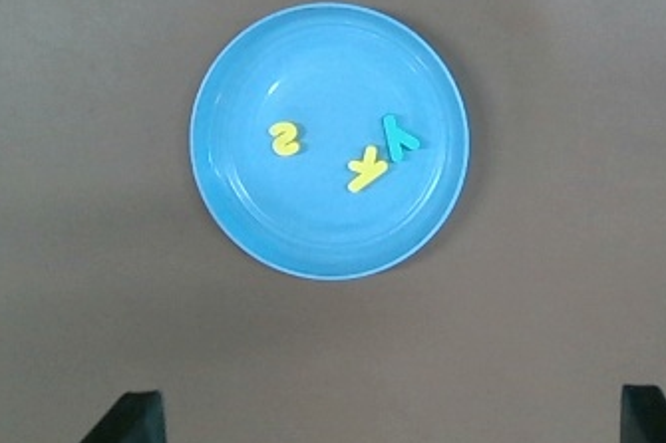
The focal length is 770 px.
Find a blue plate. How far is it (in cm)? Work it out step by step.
Pixel: (317, 84)
Opposite edges: (191, 142), (468, 142)
Size in pixels = 468 - 191 = 277 px
Real size ≈ 19.6 cm
Distance from the camera = focal length * real size / size in pixels = 770 * 19.6 / 277 = 54.5 cm
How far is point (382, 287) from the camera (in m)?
0.578
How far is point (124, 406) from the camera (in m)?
0.142
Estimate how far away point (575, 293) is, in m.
0.577
